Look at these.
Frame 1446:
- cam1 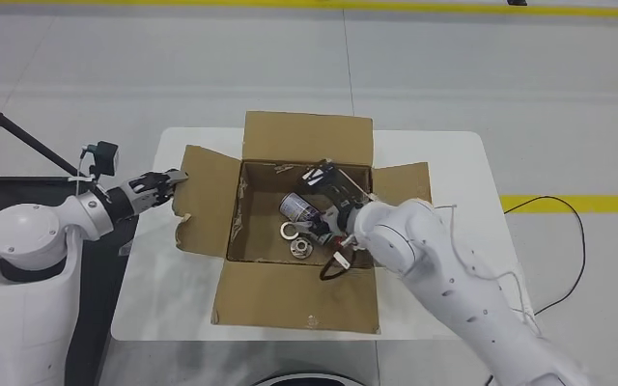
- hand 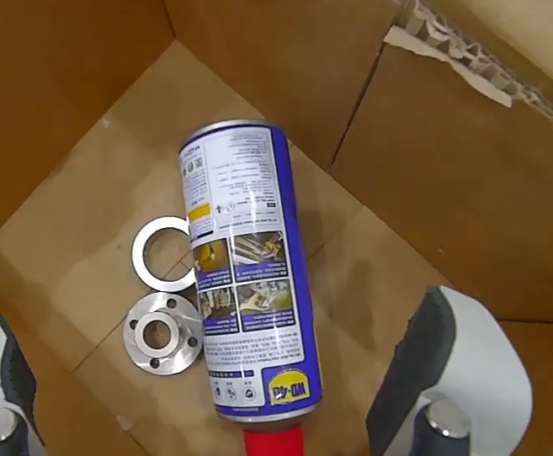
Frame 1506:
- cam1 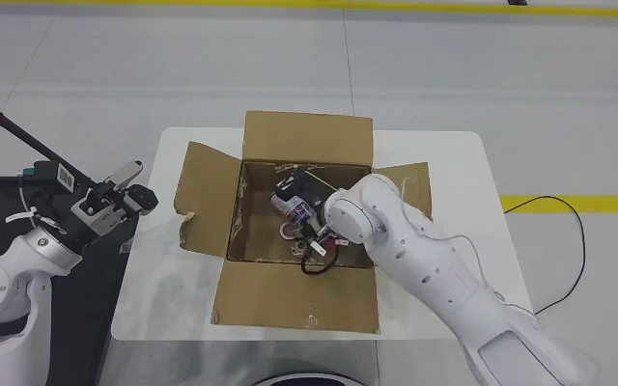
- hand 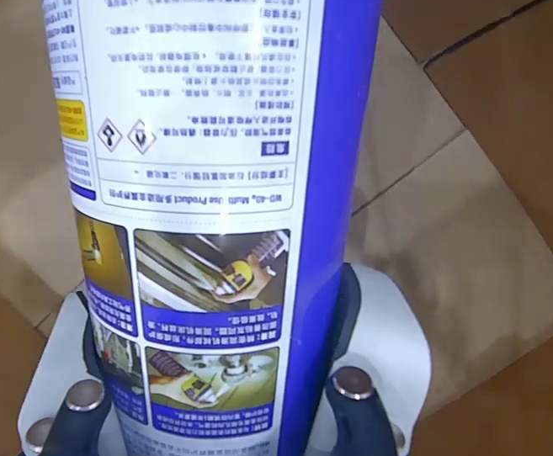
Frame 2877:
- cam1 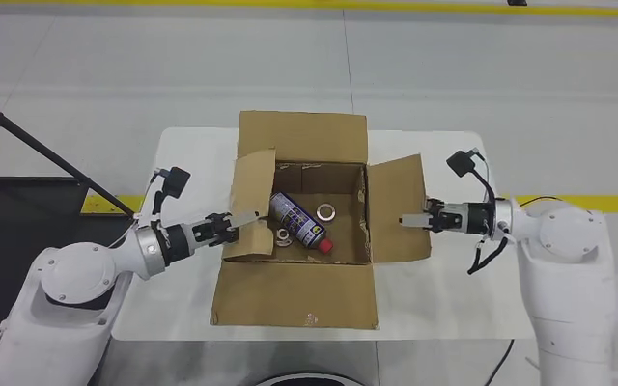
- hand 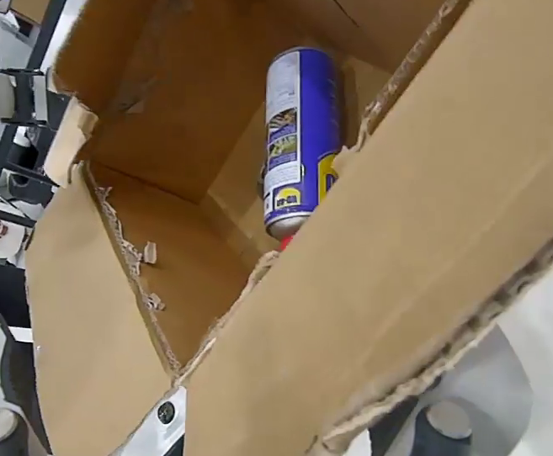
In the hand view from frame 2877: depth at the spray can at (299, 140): 34.5 cm
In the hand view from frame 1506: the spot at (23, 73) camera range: 18.2 cm
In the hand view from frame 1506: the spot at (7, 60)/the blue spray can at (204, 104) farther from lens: The spot at (7, 60)
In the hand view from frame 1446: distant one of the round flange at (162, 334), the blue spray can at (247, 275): The round flange
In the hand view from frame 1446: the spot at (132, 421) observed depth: 25.2 cm
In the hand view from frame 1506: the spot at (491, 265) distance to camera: 20.4 cm
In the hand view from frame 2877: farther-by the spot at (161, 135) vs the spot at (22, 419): 37.5 cm
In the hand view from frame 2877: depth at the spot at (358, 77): 39.9 cm
